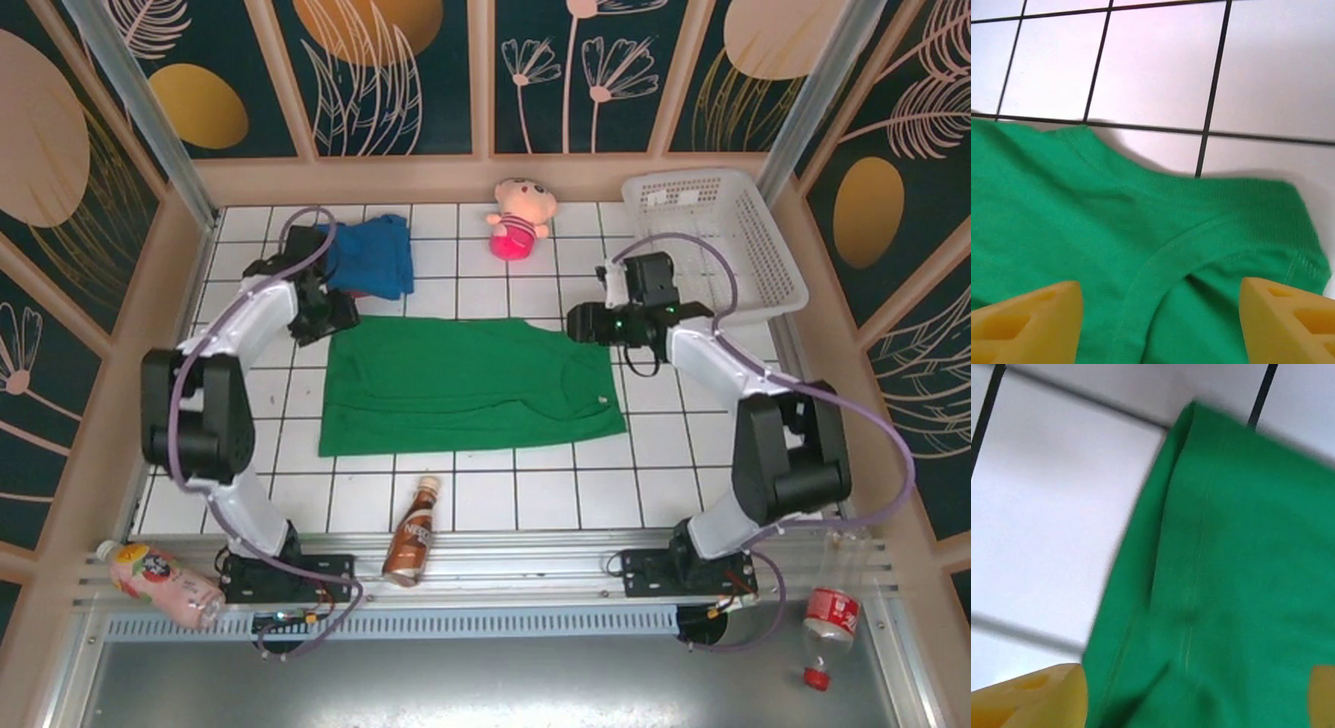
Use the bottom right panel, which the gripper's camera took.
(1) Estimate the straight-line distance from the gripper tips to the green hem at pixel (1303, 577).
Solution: 9.5 cm
